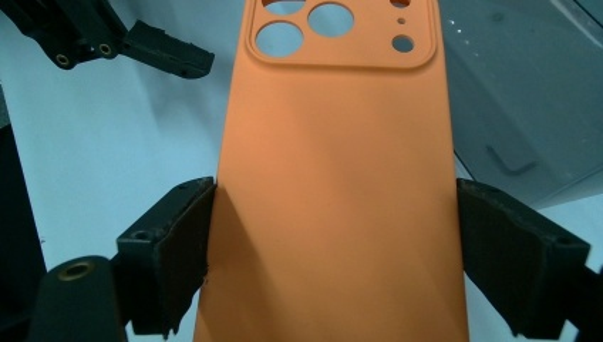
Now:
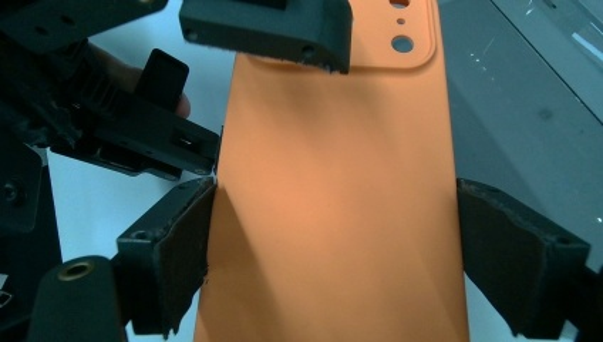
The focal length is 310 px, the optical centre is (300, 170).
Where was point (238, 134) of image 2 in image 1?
moved
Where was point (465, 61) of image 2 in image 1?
out of view
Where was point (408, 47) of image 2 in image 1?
moved
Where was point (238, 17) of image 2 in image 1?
out of view
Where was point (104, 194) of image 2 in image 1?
[65, 121]
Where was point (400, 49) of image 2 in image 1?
moved
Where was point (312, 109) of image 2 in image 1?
moved
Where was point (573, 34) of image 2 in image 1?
out of view
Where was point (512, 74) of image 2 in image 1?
out of view
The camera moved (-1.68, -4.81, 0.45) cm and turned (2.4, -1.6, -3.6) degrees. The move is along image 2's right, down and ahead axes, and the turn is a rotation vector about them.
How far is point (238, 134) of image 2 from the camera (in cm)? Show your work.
Match in image 1: it moved, so can't triangulate
Depth by eye ≈ 8.8 cm
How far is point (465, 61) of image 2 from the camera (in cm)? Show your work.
Match in image 1: out of view, so can't triangulate
Depth by eye ≈ 21.7 cm
